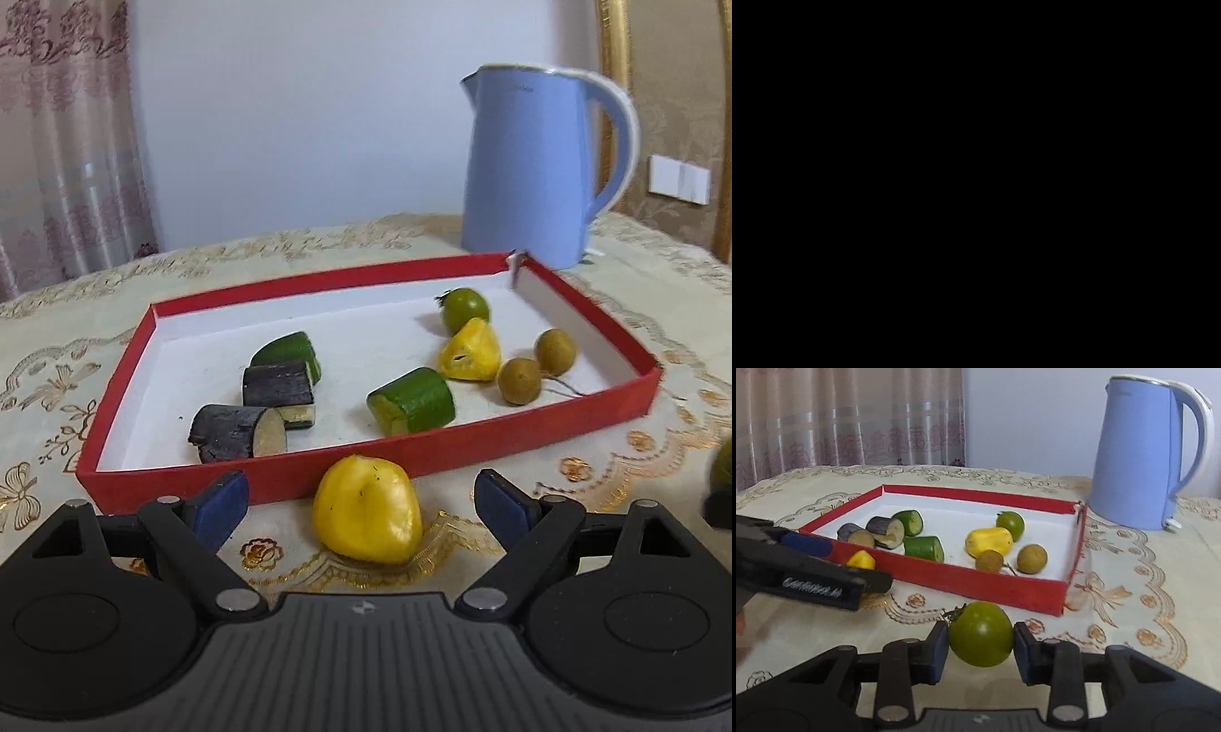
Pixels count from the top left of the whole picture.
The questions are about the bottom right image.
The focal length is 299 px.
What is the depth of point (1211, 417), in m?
0.28
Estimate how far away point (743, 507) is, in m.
0.53
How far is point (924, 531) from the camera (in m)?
0.39
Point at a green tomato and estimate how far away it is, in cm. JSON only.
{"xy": [981, 640], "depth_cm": 12.9}
